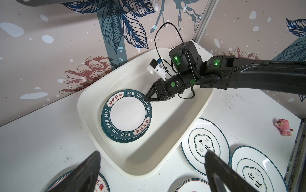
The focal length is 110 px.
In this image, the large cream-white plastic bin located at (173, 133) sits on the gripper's right.
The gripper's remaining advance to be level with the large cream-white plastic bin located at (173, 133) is 23.7 centimetres.
